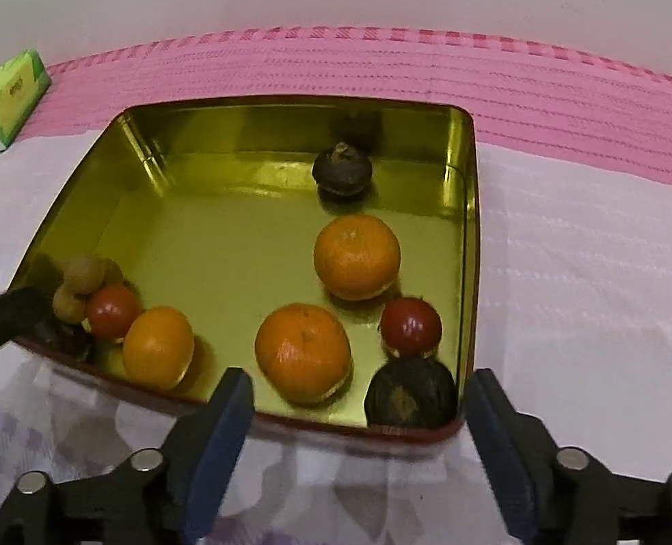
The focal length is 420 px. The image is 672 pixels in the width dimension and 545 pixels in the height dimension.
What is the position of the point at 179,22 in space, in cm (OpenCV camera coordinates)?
(-18.0, -28.0, 39.3)

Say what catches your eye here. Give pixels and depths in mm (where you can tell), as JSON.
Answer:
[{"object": "pink-and-lilac checked cloth", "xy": [634, 297], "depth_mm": 194}, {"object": "square gold metal tin", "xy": [467, 242]}]

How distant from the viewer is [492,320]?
0.656ft

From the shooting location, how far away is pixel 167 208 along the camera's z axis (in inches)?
10.46

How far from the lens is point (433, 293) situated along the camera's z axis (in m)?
0.21

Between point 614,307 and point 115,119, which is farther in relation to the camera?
point 115,119

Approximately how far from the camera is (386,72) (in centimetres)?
32.1

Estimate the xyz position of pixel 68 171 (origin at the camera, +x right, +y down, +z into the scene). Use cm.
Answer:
(-23.8, -8.8, 31.1)

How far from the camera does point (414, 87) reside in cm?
30.7

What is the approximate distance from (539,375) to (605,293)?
0.215ft

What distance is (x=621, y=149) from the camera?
25.4 centimetres

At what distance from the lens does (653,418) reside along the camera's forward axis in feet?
0.52

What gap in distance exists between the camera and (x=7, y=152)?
0.36 m

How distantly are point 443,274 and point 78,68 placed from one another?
0.52 metres

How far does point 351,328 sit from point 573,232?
0.14 m

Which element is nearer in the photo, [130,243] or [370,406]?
[370,406]

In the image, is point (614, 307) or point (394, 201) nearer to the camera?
point (614, 307)
